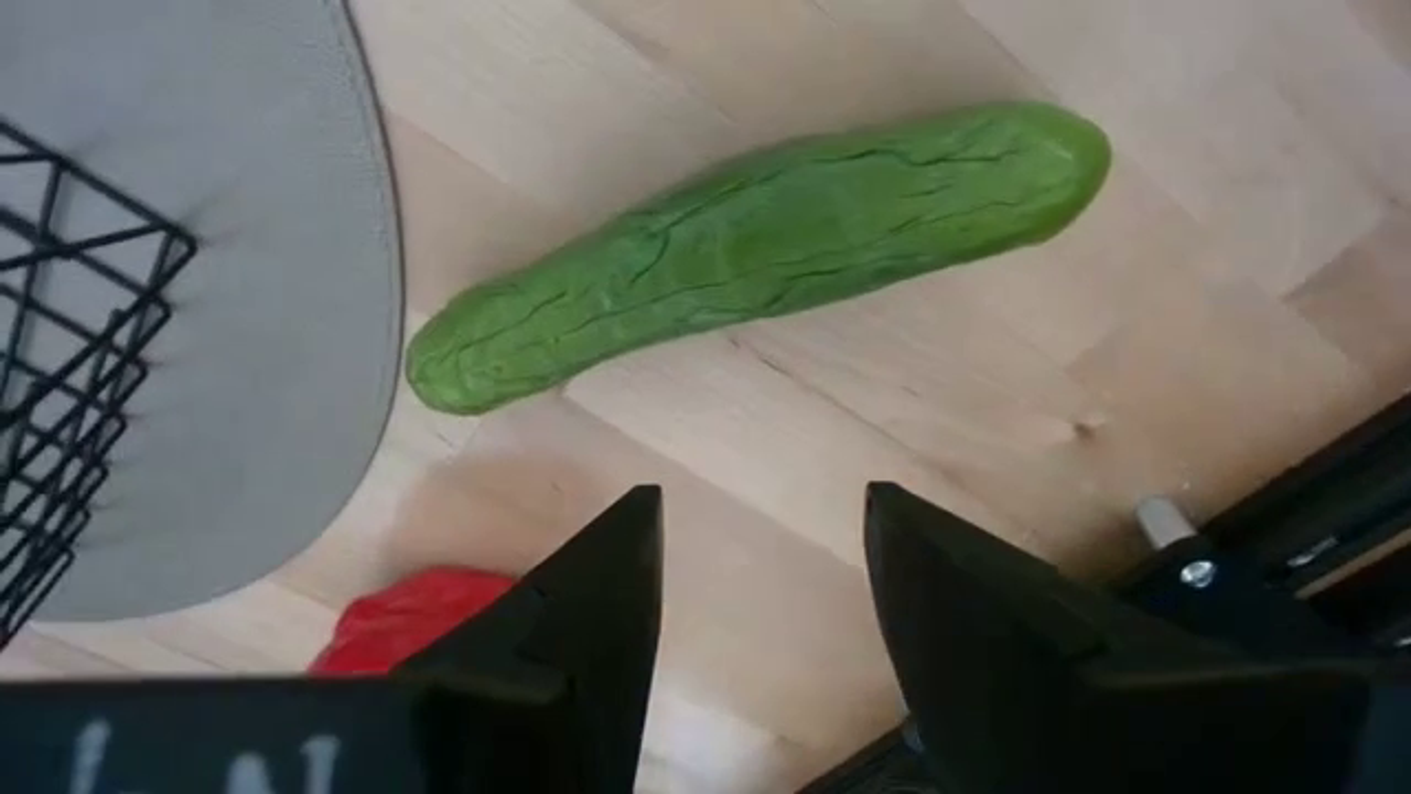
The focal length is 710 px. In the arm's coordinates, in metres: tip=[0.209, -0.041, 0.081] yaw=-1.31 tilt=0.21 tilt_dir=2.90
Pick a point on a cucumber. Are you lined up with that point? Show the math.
Cucumber: at (759, 232)
Spot straight below the gripper: (770, 279)
Offset right in the image ≈ -0.003 m
Offset up in the image ≈ 0.026 m
Image right, in the arm's axes = (cos(yaw), sin(yaw)) = (cos(-1.31), sin(-1.31)) = (0.258, -0.966)
Image up, in the arm's axes = (-sin(yaw), cos(yaw)) = (0.966, 0.258)
Move = offset right * image right + offset up * image up = -0.003 * (0.258, -0.966) + 0.026 * (0.966, 0.258) = (0.024, 0.010) m
Goal = tip + move = (0.209, -0.041) + (0.024, 0.010) = (0.233, -0.031) m
Length of the move = sqrt(0.024^2 + 0.010^2) = 0.026 m
Lined up (within 0.02 m)? 0.026 >= 0.02, so no
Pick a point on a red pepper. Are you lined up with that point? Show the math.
Red pepper: at (419, 623)
Spot straight below the gripper: (770, 279)
Offset right in the image ≈ -0.109 m
Offset up in the image ≈ -0.115 m
Image right, in the arm's axes = (cos(yaw), sin(yaw)) = (cos(-1.31), sin(-1.31)) = (0.258, -0.966)
Image up, in the arm's axes = (-sin(yaw), cos(yaw)) = (0.966, 0.258)
Move = offset right * image right + offset up * image up = -0.109 * (0.258, -0.966) + (-0.115) * (0.966, 0.258) = (-0.139, 0.076) m
Goal = tip + move = (0.209, -0.041) + (-0.139, 0.076) = (0.070, 0.035) m
Length of the move = sqrt((-0.139)^2 + 0.076^2) = 0.158 m
Lined up (within 0.02 m)? 0.158 >= 0.02, so no
